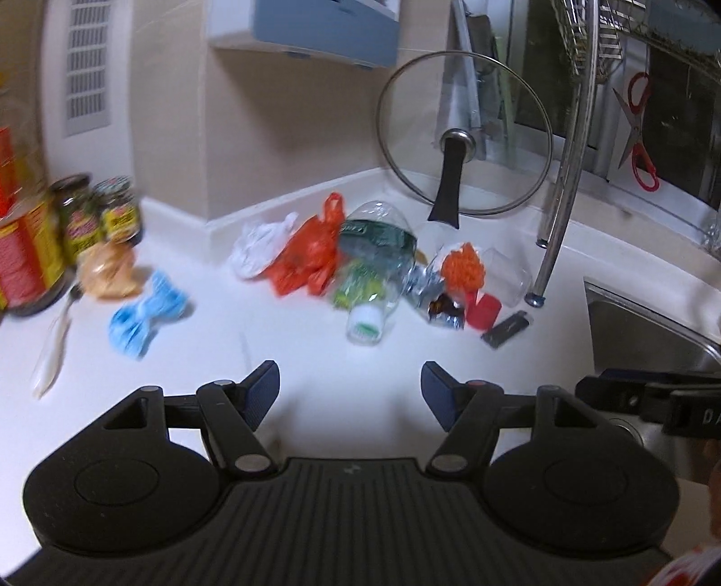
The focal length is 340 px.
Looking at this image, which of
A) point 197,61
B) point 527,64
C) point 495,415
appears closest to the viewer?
point 495,415

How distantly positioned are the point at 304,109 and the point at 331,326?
1.032 ft

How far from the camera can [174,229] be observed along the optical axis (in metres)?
0.398

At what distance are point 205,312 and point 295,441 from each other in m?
0.175

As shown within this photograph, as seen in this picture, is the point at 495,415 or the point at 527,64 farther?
the point at 527,64

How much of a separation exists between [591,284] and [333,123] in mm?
517

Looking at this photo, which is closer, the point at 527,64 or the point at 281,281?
the point at 281,281

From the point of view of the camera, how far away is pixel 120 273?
12.15 inches

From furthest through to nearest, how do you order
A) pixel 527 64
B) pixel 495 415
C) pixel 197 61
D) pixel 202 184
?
1. pixel 527 64
2. pixel 202 184
3. pixel 197 61
4. pixel 495 415

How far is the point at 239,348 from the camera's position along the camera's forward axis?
0.931 feet

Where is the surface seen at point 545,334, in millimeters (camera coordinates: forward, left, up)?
(338, -222, -58)

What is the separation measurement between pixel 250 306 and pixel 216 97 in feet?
0.770

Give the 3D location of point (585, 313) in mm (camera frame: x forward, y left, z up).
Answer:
(385, -324, -42)

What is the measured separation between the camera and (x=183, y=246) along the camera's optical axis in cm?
39.9

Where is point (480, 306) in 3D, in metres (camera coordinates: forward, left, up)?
(0.337, -0.135, -0.024)

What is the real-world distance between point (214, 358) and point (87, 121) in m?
0.416

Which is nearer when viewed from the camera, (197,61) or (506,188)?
(197,61)

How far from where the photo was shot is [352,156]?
1.932ft

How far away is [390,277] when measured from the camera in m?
0.355

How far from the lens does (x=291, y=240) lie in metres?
0.367

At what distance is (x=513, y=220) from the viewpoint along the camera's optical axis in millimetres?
616

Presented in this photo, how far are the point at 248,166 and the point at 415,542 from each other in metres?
0.421

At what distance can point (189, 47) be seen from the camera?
27.1cm
